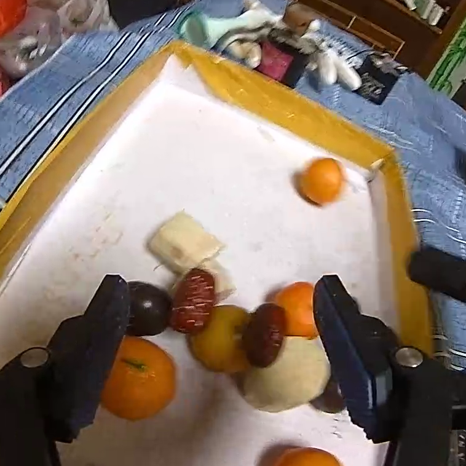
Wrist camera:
Hey, how wide's the red date at [194, 297]? Answer in a sentence. The real-world width of the red date at [194, 297] is close to 0.7 in.
What's the distance from my viewpoint to the small orange at [321, 181]? Answer in a sentence. From the viewpoint of this photo, the small orange at [321, 181] is 11.2 in away.
What's the length of the vector from the red date at [194, 297] to the small orange at [321, 181]? Answer in a sentence. The segment joining the red date at [194, 297] and the small orange at [321, 181] has a length of 6.4 in.
